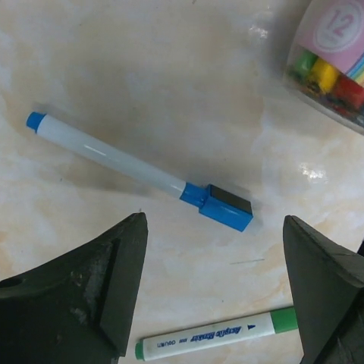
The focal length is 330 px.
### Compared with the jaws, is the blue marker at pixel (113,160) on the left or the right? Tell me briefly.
From what I can see, left.

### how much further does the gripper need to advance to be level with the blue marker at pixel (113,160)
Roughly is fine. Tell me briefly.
Approximately 23 mm.

